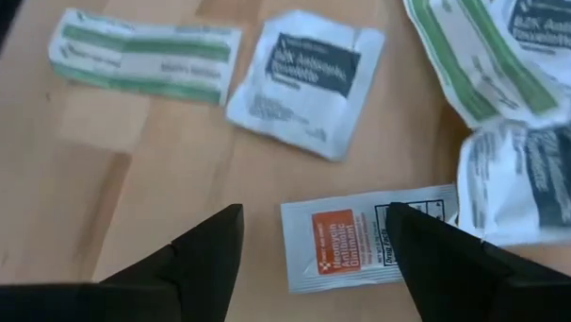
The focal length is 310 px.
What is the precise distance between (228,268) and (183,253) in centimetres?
2.1

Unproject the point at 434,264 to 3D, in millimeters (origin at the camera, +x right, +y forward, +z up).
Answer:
(38, 77, -27)

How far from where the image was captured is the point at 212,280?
7.4 centimetres

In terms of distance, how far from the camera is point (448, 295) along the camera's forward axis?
0.234ft

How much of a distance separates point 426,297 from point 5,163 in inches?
7.06

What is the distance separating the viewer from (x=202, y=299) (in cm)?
6.8

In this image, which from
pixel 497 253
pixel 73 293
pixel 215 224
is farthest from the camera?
pixel 215 224

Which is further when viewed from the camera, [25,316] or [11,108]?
[11,108]

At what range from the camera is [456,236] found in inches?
3.00

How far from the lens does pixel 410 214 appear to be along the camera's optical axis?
9.2cm

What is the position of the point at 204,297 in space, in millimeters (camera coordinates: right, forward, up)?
(-18, 70, -31)

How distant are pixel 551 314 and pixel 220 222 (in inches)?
2.91

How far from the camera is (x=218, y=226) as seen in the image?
0.086 m

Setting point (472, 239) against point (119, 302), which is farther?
point (472, 239)

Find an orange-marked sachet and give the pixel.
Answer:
(367, 240)

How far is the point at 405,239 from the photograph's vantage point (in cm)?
9.1

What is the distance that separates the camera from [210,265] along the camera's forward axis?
0.073m

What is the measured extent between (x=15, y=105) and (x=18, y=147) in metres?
0.020
